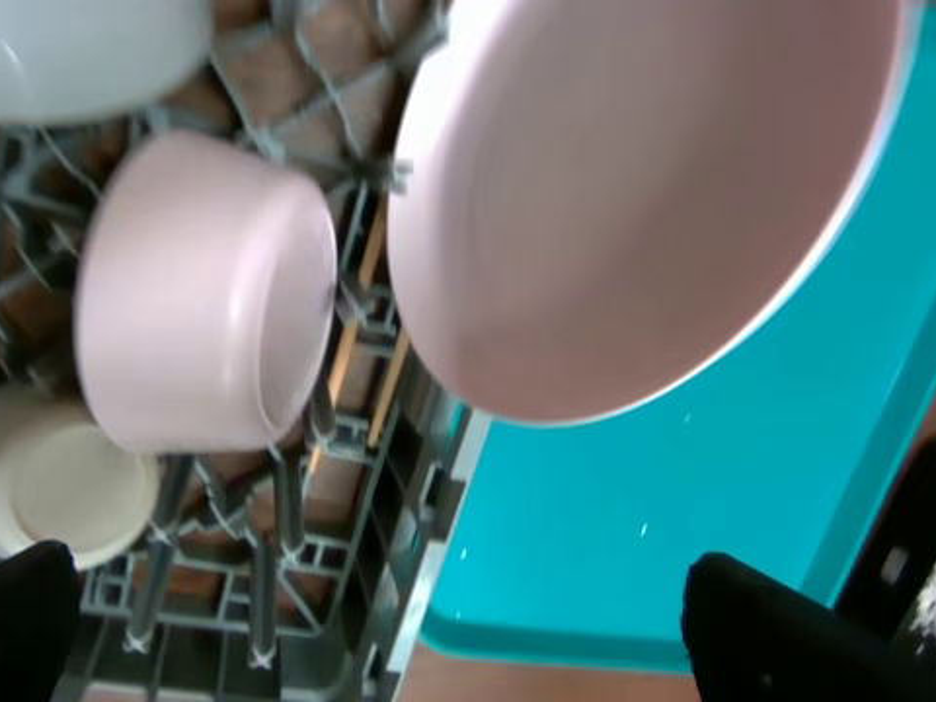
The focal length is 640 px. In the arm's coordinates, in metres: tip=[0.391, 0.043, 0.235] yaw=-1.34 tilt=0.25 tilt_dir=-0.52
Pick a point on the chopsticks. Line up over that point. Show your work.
Chopsticks: at (346, 361)
Spot straight below the gripper: (313, 336)
Error right in the image ≈ 0.019 m
Error up in the image ≈ -0.028 m
Image right, in the arm's axes = (cos(yaw), sin(yaw)) = (cos(-1.34), sin(-1.34)) = (0.229, -0.973)
Image up, in the arm's axes = (-sin(yaw), cos(yaw)) = (0.973, 0.229)
Move = error right × image right + error up × image up = 0.019 × (0.229, -0.973) + (-0.028) × (0.973, 0.229) = (-0.023, -0.025) m
New position = tip + move = (0.391, 0.043) + (-0.023, -0.025) = (0.368, 0.018) m
Length of the move = √((-0.023)² + (-0.025)²) = 0.034 m
Lined up before moving (within 0.02 m)? 0.034 ≥ 0.02, so no
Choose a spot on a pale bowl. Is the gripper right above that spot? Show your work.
Pale bowl: at (14, 41)
Spot straight below the gripper: (313, 336)
Error right in the image ≈ -0.083 m
Error up in the image ≈ 0.093 m
Image right, in the arm's axes = (cos(yaw), sin(yaw)) = (cos(-1.34), sin(-1.34)) = (0.229, -0.973)
Image up, in the arm's axes = (-sin(yaw), cos(yaw)) = (0.973, 0.229)
Move = error right × image right + error up × image up = -0.083 × (0.229, -0.973) + 0.093 × (0.973, 0.229) = (0.071, 0.102) m
New position = tip + move = (0.391, 0.043) + (0.071, 0.102) = (0.462, 0.145) m
Length of the move = √(0.071² + 0.102²) = 0.124 m
Lined up (within 0.02 m)? 0.124 ≥ 0.02, so no
